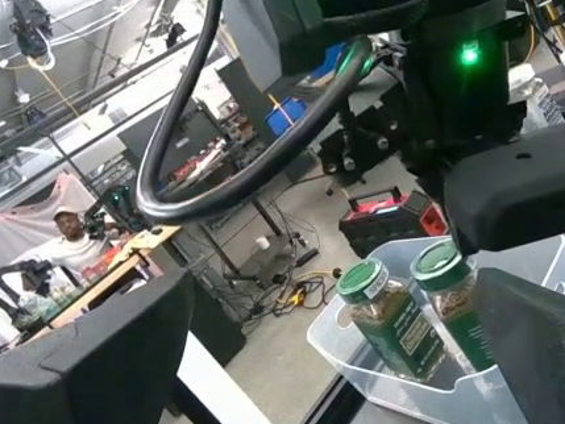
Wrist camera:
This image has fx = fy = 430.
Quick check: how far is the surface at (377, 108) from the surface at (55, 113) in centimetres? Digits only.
484
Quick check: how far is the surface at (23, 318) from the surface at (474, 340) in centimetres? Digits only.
288
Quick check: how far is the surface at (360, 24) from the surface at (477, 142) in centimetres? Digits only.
9
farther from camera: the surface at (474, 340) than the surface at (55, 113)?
No.
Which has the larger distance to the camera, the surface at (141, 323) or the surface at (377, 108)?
surface at (377, 108)
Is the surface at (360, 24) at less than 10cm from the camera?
No.
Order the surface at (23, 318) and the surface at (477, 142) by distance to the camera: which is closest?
surface at (477, 142)
